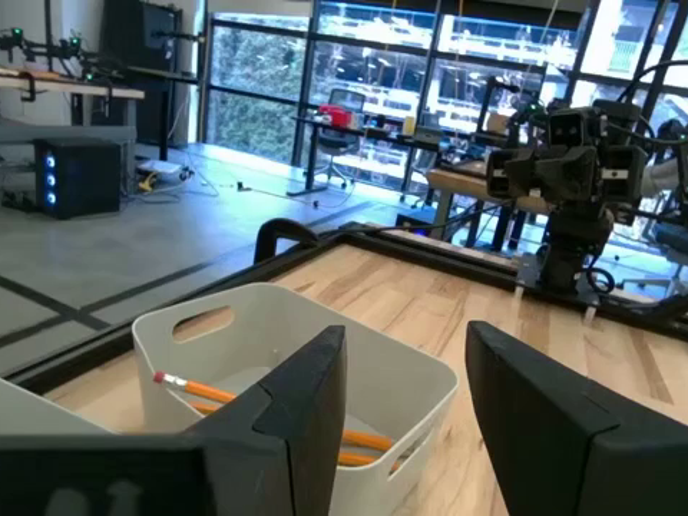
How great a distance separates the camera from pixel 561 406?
0.06 metres

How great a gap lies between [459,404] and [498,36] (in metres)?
3.92

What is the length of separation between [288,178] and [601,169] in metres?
4.47

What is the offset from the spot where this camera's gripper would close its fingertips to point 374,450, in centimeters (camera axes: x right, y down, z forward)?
(0.8, 12.2, 23.1)

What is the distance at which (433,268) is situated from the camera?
2.533 ft

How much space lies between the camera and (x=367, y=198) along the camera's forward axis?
4.43 metres

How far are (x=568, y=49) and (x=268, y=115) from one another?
278.9cm

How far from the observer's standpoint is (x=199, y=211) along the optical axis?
11.741ft

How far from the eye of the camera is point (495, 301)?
0.68 metres

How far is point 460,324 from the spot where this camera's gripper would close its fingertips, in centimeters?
49.9

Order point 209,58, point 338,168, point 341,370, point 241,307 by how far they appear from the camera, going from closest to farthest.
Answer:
point 341,370, point 241,307, point 338,168, point 209,58

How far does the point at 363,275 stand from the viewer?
27.40 inches

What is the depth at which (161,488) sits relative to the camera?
37mm

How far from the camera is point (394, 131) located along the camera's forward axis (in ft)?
12.95

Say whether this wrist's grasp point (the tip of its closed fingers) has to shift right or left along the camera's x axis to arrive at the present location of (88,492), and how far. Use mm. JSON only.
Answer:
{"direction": "left", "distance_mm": 35}

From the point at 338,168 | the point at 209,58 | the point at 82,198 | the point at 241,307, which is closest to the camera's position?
the point at 241,307

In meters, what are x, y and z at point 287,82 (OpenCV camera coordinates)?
(-0.552, -1.720, 4.586)

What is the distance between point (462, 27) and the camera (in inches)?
147.91

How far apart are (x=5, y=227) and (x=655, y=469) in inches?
133.03

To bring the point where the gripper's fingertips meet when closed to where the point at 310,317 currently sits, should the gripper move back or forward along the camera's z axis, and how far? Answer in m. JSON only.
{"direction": "forward", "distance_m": 0.280}

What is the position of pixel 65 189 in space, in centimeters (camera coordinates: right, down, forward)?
(-173.8, -42.5, 295.1)

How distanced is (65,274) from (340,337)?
2.63 metres

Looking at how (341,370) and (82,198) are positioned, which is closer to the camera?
(341,370)

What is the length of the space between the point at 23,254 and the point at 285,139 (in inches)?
110.27

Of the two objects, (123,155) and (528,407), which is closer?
(528,407)

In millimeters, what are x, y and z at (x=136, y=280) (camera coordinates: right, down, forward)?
(-1048, 113, 2388)

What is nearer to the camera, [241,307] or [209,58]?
[241,307]
